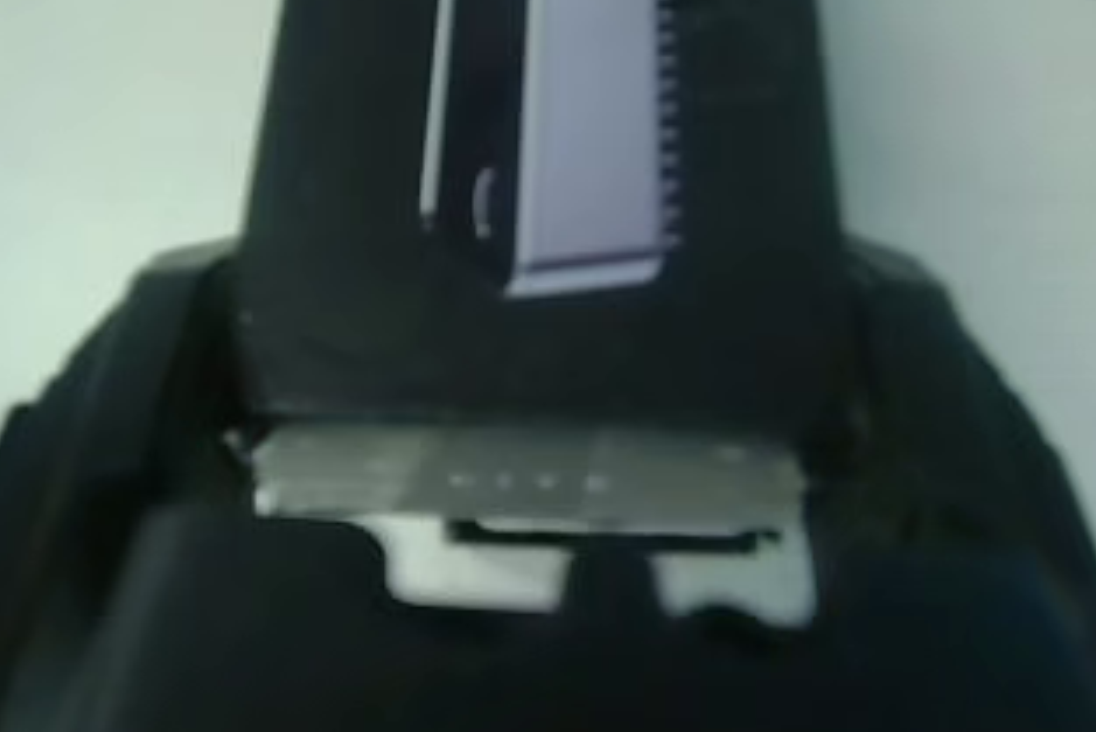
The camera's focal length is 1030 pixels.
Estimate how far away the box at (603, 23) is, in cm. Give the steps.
Physical size ≈ 5.3 cm
Edge pixels: (281, 15), (813, 29)
Size in pixels = sqrt((813 - 281)^2 + (29 - 15)^2) = 532 px
Depth = focal length * physical size / size in pixels = 1030 * 5.3 / 532 = 10.3 cm
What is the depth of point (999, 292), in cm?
17.1
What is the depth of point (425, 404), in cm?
8.8
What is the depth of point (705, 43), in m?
0.10
